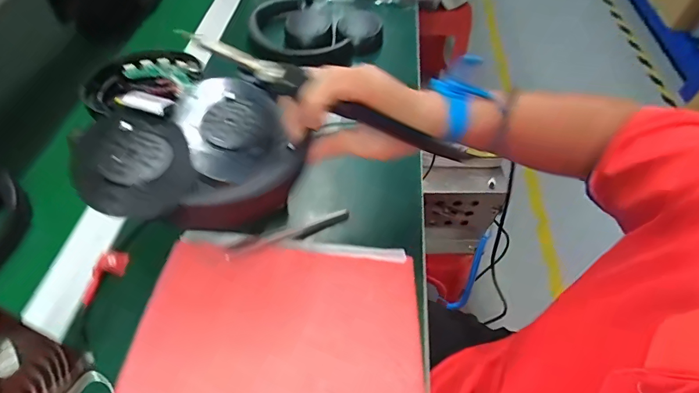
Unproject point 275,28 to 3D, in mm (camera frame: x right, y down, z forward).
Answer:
(-128, -289, 675)

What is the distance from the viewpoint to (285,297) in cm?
34.0

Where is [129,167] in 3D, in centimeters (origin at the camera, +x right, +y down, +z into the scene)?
(-13.5, -1.8, 23.9)

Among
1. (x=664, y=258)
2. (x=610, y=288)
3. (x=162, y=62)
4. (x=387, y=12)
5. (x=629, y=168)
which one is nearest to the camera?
(x=664, y=258)

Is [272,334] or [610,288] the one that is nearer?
[610,288]

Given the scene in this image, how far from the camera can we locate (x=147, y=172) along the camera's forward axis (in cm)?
23.9

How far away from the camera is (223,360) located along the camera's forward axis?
0.31 meters

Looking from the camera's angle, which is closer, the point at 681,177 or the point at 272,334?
the point at 681,177

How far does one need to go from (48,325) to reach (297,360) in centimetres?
22.1

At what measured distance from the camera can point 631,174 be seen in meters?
0.29

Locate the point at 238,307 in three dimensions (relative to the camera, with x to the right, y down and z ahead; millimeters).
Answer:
(-95, 94, 333)

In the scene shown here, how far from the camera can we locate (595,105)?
0.35 meters

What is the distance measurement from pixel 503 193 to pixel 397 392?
457 mm

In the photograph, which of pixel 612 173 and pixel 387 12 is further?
pixel 387 12

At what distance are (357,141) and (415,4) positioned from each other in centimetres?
52.5

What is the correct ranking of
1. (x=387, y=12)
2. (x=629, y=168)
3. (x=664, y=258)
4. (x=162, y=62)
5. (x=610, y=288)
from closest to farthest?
(x=664, y=258) < (x=610, y=288) < (x=629, y=168) < (x=162, y=62) < (x=387, y=12)

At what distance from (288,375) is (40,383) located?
0.16m

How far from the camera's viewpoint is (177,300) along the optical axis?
33.1 cm

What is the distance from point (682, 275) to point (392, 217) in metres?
0.35

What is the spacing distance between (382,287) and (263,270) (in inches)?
4.25

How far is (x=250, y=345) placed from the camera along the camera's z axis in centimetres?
31.6

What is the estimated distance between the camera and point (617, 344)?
223mm

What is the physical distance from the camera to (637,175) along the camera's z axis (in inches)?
11.41
